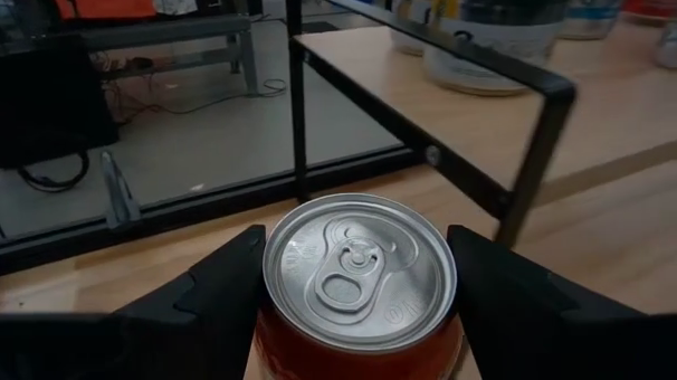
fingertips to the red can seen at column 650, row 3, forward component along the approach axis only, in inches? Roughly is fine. 8 in
